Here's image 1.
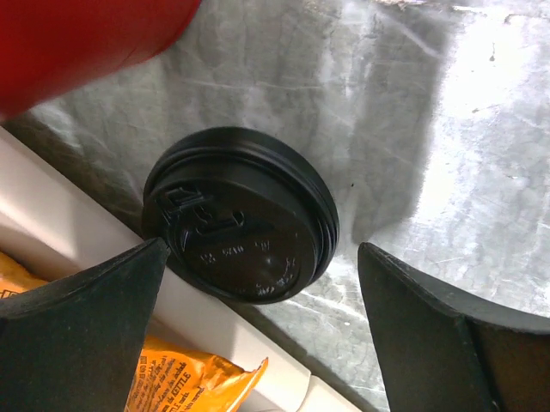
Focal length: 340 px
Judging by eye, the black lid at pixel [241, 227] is 0.134 m from the camera.
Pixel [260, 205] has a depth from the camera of 0.127 m.
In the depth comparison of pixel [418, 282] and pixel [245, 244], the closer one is pixel [418, 282].
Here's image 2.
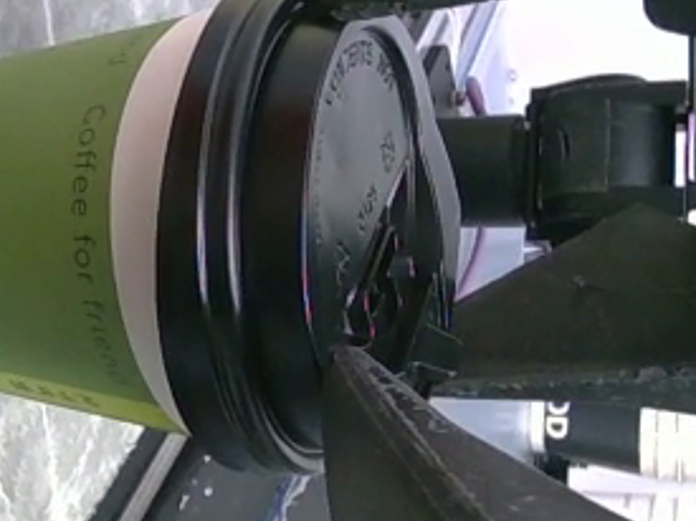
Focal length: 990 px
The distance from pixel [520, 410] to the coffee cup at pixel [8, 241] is 0.789 m.
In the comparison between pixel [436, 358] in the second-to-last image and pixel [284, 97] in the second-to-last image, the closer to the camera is pixel [436, 358] in the second-to-last image.
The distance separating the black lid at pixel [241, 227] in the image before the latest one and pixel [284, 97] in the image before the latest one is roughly 0.053 m.
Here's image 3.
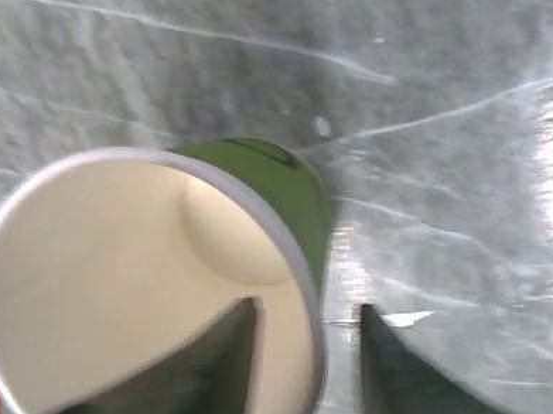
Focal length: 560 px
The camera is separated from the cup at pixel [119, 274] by 0.182 m.
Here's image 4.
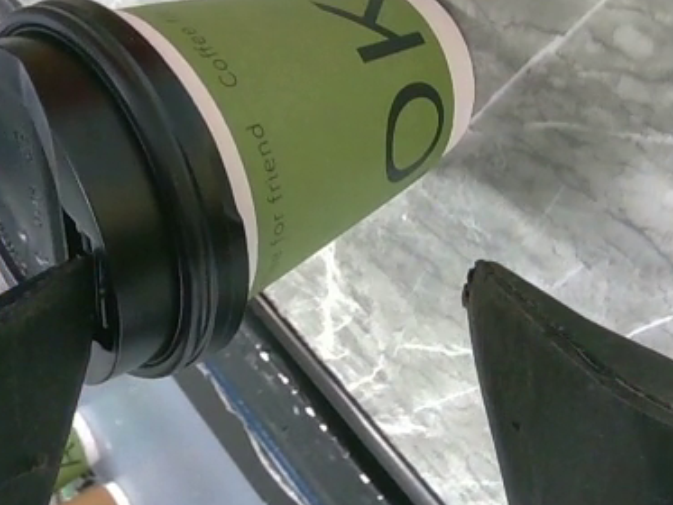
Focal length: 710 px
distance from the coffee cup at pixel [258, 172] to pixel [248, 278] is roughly 0.022 m
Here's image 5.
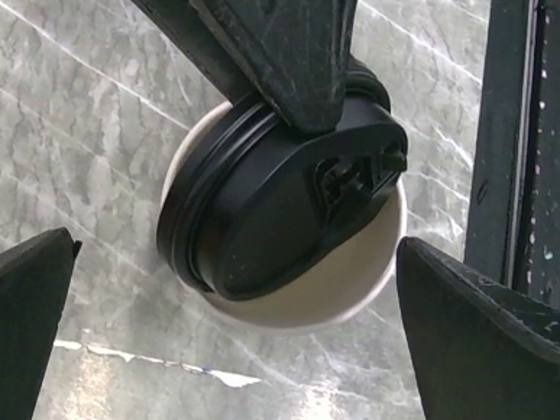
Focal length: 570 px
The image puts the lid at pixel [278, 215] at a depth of 0.161 m.
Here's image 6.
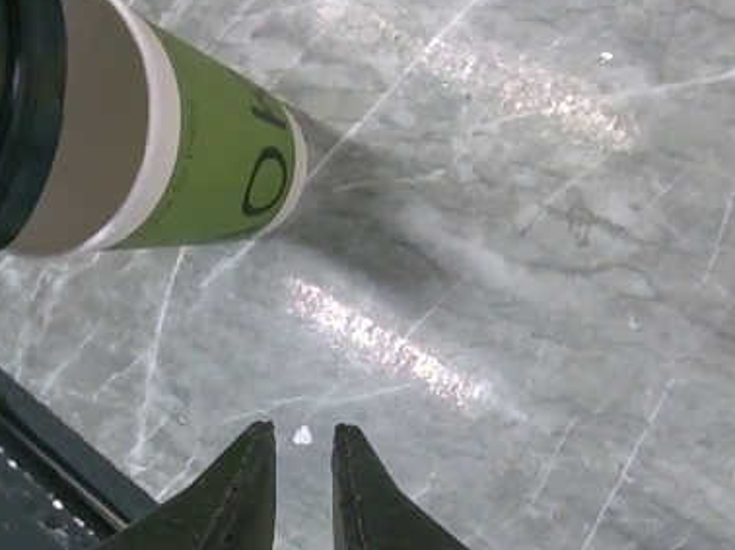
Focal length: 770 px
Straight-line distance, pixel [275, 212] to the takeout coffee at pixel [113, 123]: 0.104 m.
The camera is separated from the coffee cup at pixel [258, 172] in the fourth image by 0.141 m.
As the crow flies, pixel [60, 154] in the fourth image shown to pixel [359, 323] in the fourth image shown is 0.193 m.
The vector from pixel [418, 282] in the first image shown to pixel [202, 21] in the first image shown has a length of 0.110 m.
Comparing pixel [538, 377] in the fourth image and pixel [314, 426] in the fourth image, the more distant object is pixel [314, 426] in the fourth image.
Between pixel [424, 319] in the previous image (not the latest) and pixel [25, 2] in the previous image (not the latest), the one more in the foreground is pixel [424, 319] in the previous image (not the latest).
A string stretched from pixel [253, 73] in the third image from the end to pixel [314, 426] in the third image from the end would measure 0.251 m.
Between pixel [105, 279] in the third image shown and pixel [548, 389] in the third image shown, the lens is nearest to pixel [105, 279] in the third image shown.
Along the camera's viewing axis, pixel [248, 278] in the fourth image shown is 0.144 m out.
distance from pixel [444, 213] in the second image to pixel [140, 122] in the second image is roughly 0.080 m
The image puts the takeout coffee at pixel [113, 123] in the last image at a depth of 0.208 m.
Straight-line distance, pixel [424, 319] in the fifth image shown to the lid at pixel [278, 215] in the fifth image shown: 0.051 m.
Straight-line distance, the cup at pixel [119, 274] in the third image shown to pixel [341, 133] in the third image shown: 0.097 m.
